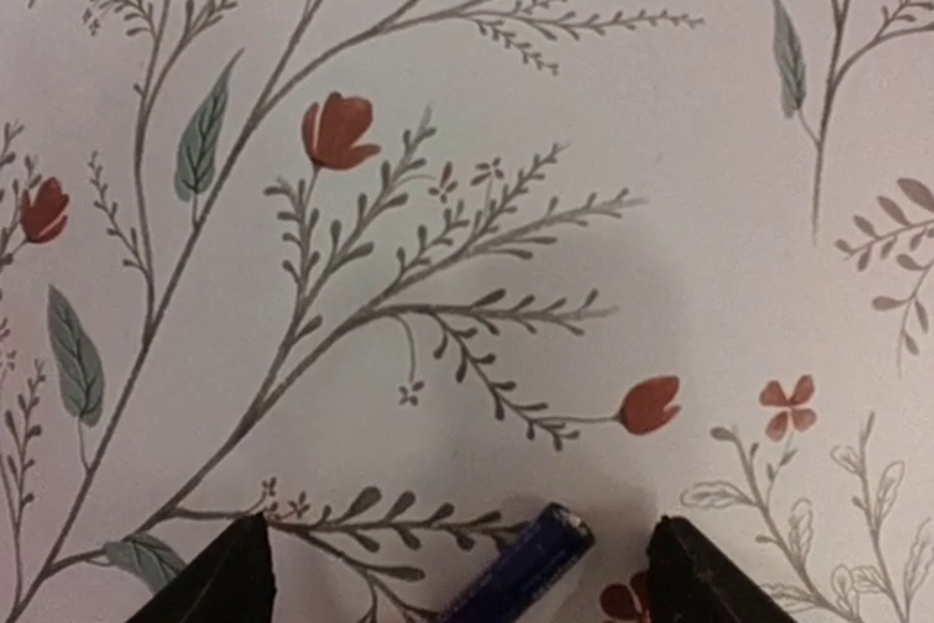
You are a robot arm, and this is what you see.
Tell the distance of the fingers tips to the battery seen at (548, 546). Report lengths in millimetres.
About 15 millimetres.

